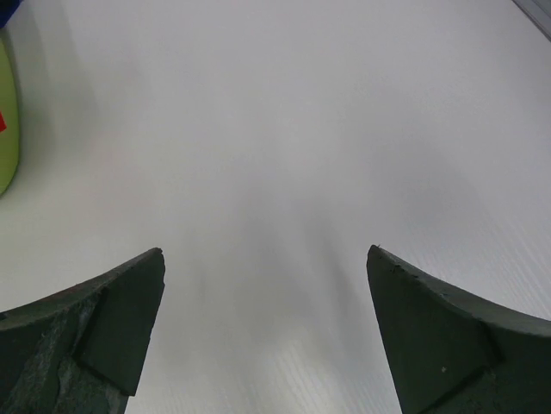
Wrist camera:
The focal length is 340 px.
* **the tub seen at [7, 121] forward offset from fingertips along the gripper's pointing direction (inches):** 7
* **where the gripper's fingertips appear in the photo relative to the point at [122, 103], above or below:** below
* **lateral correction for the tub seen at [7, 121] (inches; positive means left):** 9
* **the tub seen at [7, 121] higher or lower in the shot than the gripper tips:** higher
